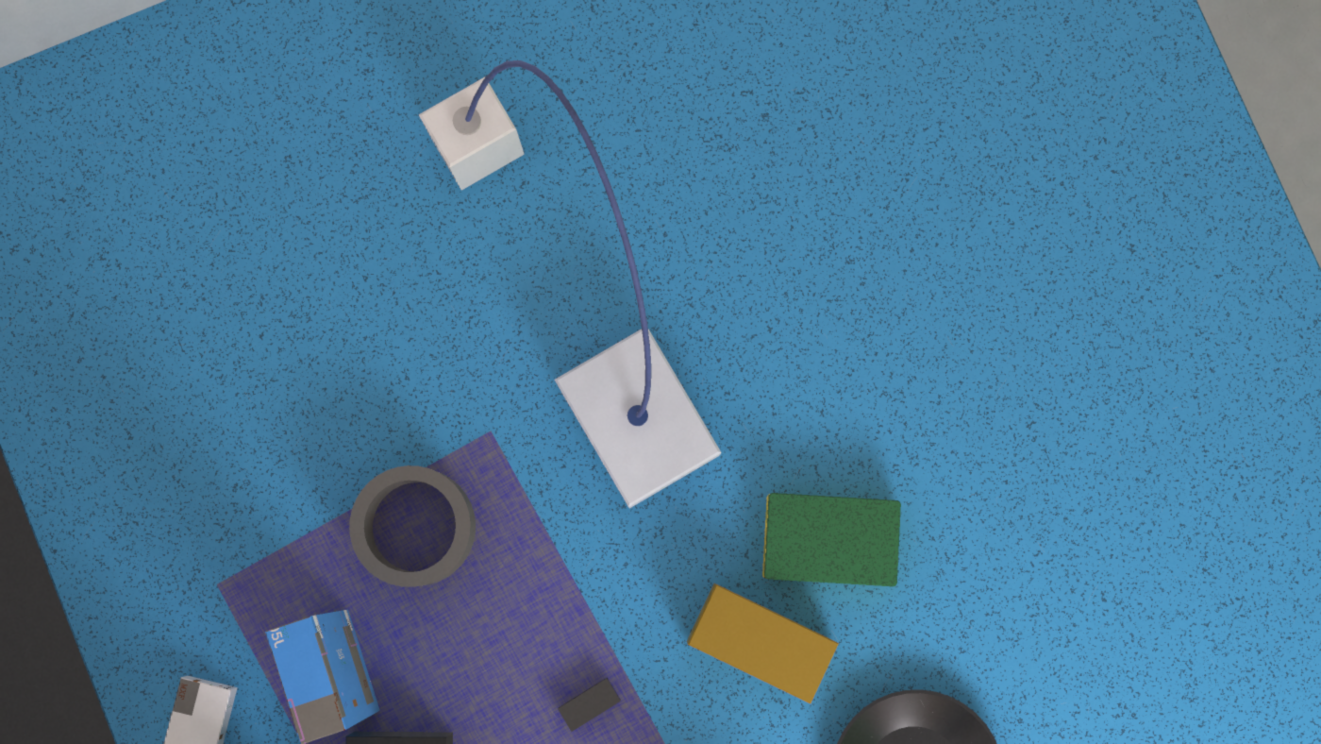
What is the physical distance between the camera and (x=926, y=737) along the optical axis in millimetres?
1579

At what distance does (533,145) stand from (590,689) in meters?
0.47

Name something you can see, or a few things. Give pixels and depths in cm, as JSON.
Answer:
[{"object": "sponge", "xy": [831, 539], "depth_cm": 156.7}, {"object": "block", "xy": [589, 704], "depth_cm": 156.7}]

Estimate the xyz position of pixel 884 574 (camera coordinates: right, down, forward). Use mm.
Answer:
(187, 169, 1564)

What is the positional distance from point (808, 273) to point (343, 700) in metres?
0.53

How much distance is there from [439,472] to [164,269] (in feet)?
0.97

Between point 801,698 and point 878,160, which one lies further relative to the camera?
point 878,160

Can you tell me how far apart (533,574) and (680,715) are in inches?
6.78

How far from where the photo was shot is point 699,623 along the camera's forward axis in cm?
153.6

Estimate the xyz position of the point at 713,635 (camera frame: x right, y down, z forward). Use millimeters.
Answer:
(44, 216, 1535)

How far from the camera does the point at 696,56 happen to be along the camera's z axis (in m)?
1.64

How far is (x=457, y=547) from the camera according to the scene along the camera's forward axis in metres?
1.55

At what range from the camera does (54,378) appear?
5.283ft

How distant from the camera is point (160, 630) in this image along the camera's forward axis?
1590 mm

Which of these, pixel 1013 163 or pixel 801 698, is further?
pixel 1013 163

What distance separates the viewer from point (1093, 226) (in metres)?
1.63

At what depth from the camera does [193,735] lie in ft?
5.11
